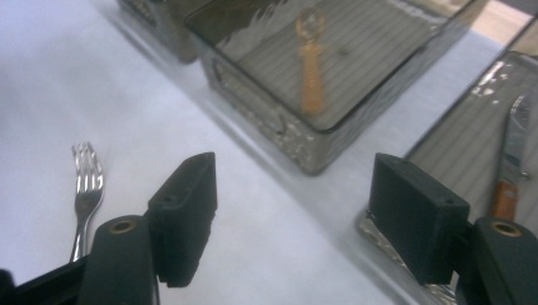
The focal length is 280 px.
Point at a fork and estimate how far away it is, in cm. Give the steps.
Pixel: (90, 181)
Endpoints: (75, 201), (99, 202)
Size in the image = √((99 − 75)² + (202 − 201)²) = 24 px
True size ≈ 2.1 cm
Depth = focal length × true size ÷ size in the image = 280 × 2.1 ÷ 24 = 24.5 cm
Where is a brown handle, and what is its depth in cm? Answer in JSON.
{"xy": [503, 211], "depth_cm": 20.6}
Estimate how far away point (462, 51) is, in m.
0.289
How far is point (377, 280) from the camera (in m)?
0.198
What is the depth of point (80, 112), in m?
0.280
